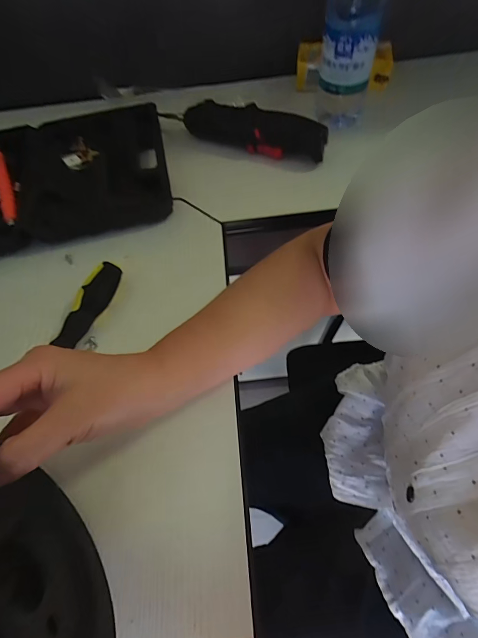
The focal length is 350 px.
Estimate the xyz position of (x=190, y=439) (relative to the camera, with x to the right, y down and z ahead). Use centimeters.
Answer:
(-4.2, 10.6, 30.4)

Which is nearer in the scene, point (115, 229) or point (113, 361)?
point (113, 361)

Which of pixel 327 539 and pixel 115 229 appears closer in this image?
pixel 115 229

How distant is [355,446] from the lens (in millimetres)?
454

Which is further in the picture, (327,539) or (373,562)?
(327,539)

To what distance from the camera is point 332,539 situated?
1.546 ft

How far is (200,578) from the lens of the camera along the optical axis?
0.247 m

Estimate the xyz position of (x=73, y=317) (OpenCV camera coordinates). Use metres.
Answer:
(-0.158, -0.001, 0.331)

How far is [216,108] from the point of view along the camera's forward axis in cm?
44.9

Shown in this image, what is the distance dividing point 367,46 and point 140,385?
0.436 metres

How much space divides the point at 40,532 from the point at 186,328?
0.515 ft

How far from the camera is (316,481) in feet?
1.683

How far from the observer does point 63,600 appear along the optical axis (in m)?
0.195

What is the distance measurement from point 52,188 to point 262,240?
0.880ft

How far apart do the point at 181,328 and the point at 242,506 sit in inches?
6.04

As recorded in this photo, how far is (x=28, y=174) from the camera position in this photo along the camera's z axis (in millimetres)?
440

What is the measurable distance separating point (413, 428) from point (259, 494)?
0.320 m

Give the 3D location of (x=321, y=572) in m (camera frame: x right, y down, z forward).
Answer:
(0.106, 0.329, 0.450)

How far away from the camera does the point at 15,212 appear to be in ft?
1.317

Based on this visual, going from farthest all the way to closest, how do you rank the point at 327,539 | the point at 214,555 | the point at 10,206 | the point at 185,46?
1. the point at 185,46
2. the point at 327,539
3. the point at 10,206
4. the point at 214,555

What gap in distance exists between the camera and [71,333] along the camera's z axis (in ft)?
1.082

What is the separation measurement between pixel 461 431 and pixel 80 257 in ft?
1.282

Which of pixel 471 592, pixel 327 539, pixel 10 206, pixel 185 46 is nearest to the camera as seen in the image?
pixel 471 592
